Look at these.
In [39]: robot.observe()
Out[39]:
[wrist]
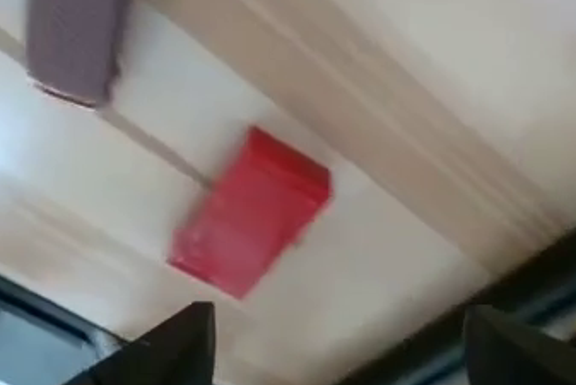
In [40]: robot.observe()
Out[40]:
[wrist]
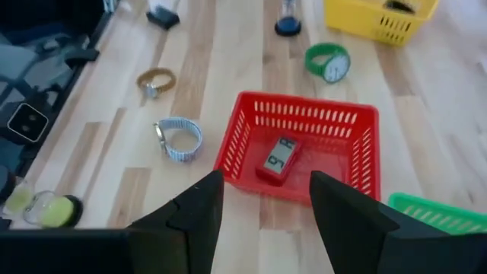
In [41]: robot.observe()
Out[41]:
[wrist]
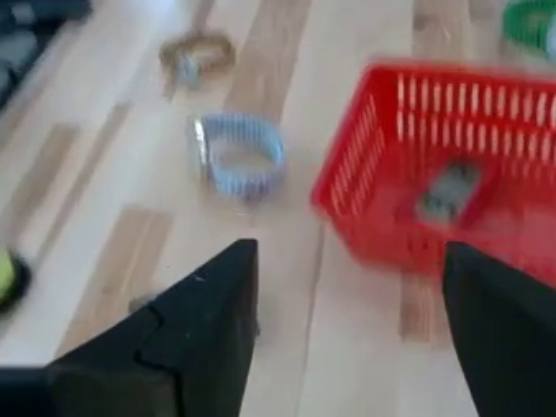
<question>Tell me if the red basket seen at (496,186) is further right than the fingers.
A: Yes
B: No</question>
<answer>A</answer>
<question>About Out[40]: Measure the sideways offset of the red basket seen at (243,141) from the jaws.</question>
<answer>left: 0.012 metres</answer>
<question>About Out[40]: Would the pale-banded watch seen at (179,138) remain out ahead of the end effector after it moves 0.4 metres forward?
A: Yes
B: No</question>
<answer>B</answer>
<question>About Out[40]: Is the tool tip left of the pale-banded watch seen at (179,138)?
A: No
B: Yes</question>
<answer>A</answer>
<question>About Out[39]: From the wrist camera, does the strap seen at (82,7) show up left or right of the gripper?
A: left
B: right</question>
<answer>A</answer>
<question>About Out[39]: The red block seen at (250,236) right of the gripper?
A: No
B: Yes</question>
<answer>A</answer>
